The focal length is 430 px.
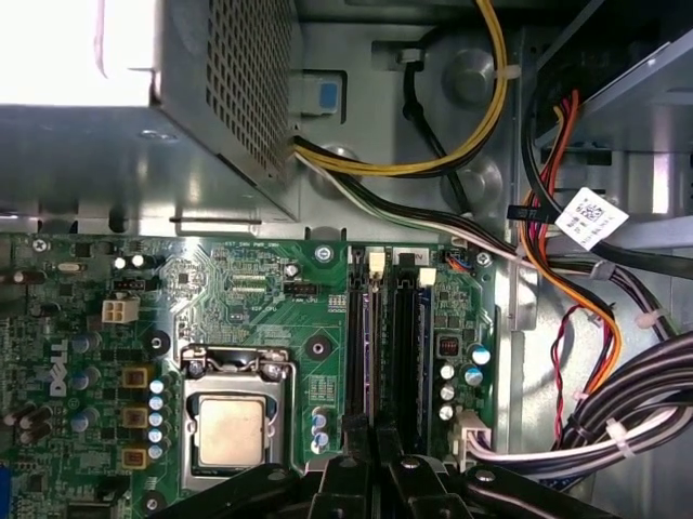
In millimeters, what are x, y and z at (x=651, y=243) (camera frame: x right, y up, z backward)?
(82, 5, -114)

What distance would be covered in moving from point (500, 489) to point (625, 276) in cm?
10.8

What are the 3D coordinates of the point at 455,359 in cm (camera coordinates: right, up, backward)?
(4.9, -4.2, -19.0)

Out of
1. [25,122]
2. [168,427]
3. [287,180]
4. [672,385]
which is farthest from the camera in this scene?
[168,427]

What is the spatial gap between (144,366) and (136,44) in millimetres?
168

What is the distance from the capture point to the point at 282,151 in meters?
0.157

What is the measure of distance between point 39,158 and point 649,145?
22.5cm

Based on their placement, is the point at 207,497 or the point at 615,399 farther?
the point at 615,399

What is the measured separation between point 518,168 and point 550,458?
12.6 cm

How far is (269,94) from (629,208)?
173 millimetres

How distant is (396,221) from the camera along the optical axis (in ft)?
0.638

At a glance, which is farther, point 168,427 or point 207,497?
point 168,427

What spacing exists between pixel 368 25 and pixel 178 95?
0.573ft

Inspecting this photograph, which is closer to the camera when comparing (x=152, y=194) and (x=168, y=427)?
(x=152, y=194)

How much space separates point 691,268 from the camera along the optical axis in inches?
4.74

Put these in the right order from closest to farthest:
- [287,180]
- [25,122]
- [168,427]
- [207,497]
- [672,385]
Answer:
[25,122] → [207,497] → [672,385] → [287,180] → [168,427]

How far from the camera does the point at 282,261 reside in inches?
7.79

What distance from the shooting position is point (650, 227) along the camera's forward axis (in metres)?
0.113

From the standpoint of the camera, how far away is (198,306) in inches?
7.77

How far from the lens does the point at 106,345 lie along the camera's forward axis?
198 mm

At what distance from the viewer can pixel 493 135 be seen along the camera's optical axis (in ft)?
0.668

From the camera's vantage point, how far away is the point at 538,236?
0.168 metres

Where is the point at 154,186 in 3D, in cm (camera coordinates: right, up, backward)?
(-5.4, 2.2, -12.1)
